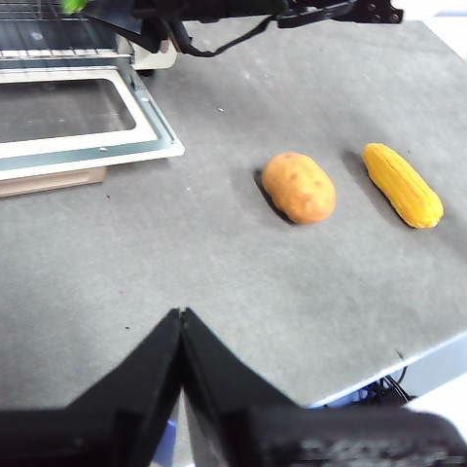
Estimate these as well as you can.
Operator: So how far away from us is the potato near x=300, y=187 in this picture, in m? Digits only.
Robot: 0.464
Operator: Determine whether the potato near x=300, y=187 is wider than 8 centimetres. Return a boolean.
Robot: False
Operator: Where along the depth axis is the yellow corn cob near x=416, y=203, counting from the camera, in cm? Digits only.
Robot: 52.7
